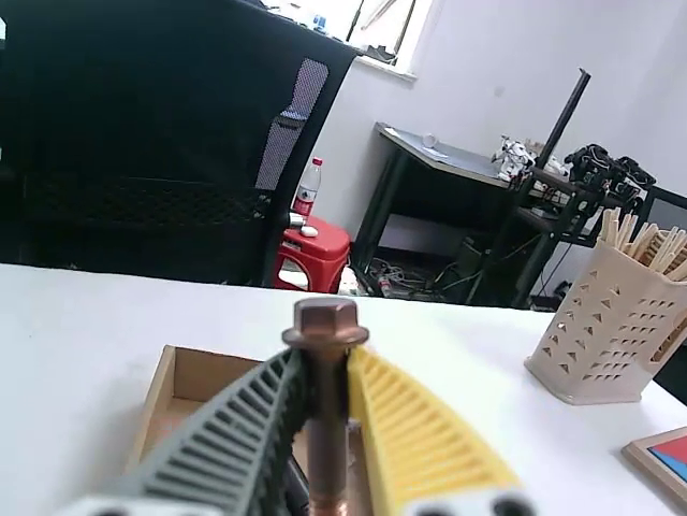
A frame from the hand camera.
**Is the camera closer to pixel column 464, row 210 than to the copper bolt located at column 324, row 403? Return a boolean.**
False

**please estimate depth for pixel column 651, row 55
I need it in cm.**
264.1 centimetres.

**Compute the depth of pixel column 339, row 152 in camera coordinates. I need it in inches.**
97.6 inches.

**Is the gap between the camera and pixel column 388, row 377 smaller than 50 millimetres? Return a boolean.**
False

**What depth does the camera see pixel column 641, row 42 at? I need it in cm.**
260.2 centimetres.

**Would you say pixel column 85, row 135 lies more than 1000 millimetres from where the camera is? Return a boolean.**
False

